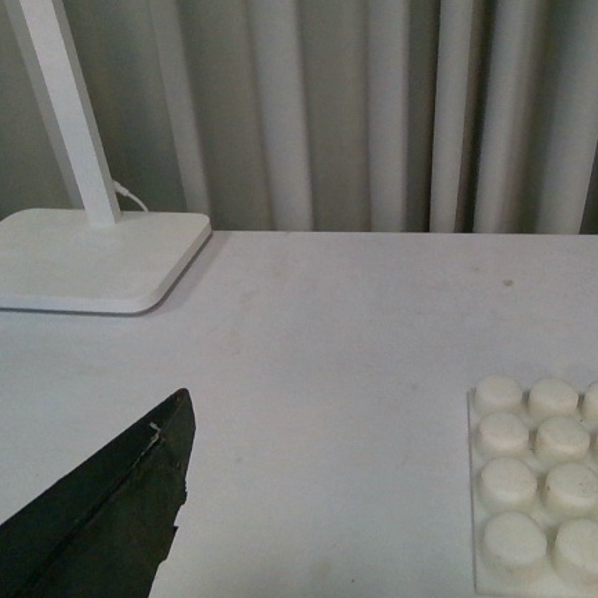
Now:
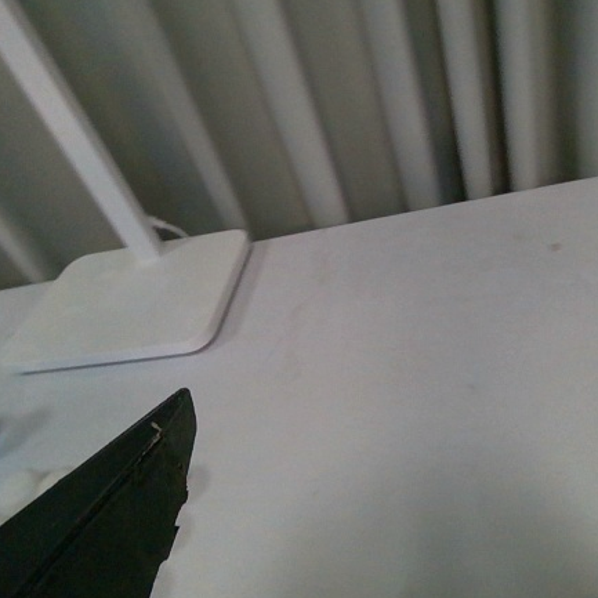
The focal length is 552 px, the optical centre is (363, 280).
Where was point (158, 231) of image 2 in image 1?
[119, 199]
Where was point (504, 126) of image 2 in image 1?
[479, 169]
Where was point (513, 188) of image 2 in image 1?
[476, 229]
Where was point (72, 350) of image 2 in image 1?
out of view
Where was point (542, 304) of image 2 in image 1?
[491, 327]
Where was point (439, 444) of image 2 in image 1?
[376, 432]
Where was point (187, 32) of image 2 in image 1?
[199, 10]
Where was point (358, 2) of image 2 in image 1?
[369, 22]
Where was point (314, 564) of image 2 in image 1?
[227, 527]
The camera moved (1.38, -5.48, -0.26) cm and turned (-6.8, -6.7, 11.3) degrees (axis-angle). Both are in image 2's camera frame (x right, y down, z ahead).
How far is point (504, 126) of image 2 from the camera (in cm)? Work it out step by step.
In image 1: (479, 169)
Lens distortion: small
With the camera's turn undone = (479, 169) rotated by (6.8, 6.7, -11.3) degrees = (521, 66)
Disparity in y = 66 - 126 = -60 px
Pixels from centre = 66 - 280 = -214 px
Depth = (focal length * move down - pixels from centre * move ahead) / disparity = (552 * (-5.48) - (-214) * (-0.26)) / (-60) = (-3024.96 - 55.64) / (-60) = -3080.6 / (-60) = 51.3 cm
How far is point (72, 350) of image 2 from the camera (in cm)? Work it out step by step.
In image 1: out of view, so can't triangulate
Depth by eye: about 47.9 cm
